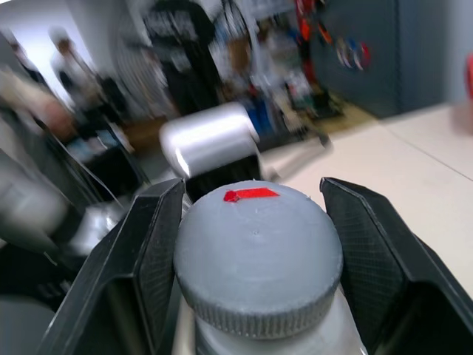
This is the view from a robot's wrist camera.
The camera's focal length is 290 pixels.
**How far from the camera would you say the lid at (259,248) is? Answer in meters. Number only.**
0.075

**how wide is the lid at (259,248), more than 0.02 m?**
Yes

